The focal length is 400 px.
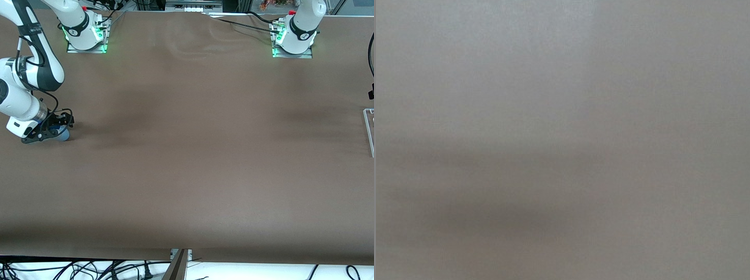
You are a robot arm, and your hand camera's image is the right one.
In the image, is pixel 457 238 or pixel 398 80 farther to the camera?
pixel 457 238

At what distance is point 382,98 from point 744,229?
58.8cm

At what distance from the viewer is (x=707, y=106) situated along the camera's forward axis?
0.615m

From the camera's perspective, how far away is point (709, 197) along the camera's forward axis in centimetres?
64.6

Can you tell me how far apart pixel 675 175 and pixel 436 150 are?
0.361m

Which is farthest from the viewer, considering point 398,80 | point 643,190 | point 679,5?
point 643,190

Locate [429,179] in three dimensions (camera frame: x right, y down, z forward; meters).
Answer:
(-0.198, 0.058, 0.573)

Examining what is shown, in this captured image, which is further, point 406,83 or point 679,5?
point 679,5

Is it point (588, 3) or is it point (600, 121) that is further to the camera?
point (600, 121)

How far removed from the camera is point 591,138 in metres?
0.598

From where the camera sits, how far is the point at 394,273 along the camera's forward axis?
1.945 ft

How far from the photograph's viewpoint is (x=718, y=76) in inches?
23.94

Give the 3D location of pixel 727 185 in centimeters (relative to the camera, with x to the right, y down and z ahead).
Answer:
(24.9, 7.0, 64.6)

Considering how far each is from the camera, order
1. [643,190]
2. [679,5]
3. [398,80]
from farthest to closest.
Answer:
[643,190] > [679,5] > [398,80]

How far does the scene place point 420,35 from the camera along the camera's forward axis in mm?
532

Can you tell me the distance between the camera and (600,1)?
56.1 centimetres

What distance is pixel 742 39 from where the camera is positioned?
60.3cm

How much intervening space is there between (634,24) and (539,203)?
0.951 ft

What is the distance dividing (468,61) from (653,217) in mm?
365

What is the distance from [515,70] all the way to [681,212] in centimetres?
33.5

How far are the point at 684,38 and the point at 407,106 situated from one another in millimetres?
399

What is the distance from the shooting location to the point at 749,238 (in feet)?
2.201

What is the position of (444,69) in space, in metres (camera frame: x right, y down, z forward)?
(-0.165, -0.098, 0.546)
